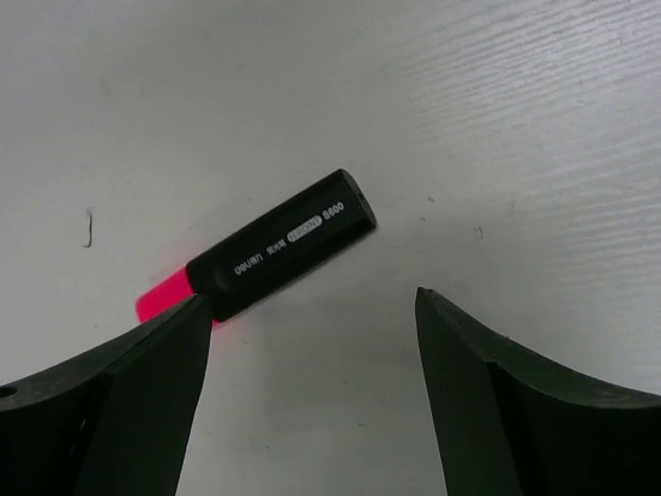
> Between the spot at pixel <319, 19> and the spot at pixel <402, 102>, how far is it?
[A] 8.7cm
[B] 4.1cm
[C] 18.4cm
[B]
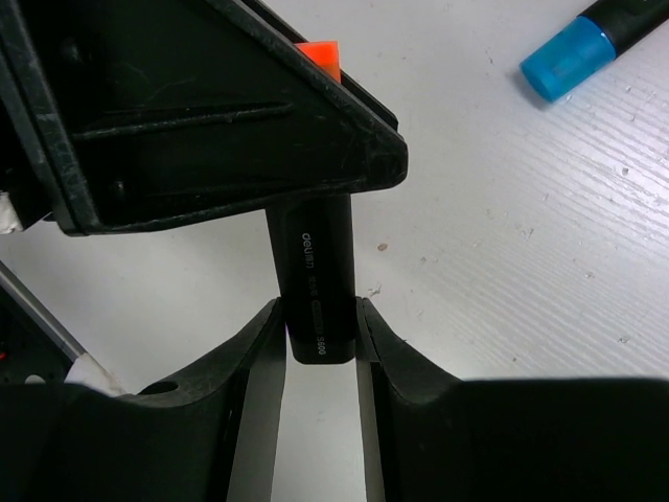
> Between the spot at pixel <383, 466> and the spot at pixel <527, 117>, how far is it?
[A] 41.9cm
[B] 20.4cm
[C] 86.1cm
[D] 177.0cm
[B]
